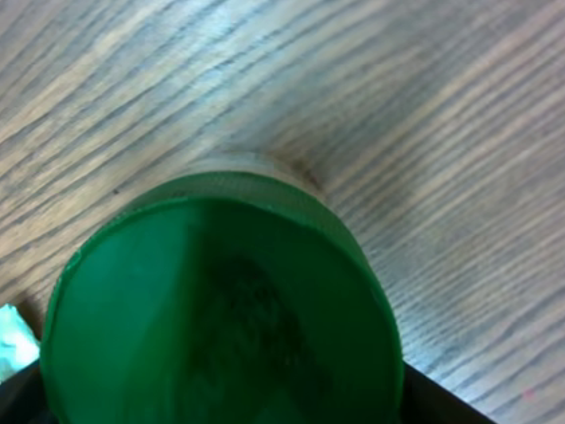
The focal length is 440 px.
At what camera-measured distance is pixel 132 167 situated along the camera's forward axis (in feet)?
0.500

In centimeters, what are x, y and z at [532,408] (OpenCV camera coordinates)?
(9.4, 7.5, 17.7)

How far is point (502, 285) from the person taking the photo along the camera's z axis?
0.166 m

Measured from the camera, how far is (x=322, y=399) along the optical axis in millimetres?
73

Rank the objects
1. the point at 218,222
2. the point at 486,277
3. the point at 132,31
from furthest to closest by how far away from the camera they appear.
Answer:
1. the point at 486,277
2. the point at 132,31
3. the point at 218,222

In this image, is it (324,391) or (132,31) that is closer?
(324,391)

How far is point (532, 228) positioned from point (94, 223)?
0.513ft

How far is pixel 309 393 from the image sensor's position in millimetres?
73

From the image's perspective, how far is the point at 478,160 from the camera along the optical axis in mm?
157

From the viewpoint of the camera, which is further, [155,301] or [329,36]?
[329,36]

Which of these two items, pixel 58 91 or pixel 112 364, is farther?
pixel 58 91

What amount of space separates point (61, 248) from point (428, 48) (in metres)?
0.148

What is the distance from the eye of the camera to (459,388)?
174mm

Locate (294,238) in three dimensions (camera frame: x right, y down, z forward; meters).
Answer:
(0.002, 0.004, 0.070)

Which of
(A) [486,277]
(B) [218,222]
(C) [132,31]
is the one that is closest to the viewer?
(B) [218,222]

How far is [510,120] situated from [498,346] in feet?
0.270

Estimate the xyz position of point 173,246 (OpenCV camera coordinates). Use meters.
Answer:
(-0.018, 0.006, 0.070)

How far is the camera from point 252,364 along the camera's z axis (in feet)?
0.238

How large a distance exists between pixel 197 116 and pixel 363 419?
11.1 cm

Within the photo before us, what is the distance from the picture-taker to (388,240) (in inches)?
6.36

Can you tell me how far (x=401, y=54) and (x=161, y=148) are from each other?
8.7 cm

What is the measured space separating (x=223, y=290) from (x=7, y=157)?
0.125 m

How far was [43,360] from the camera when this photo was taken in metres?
0.071
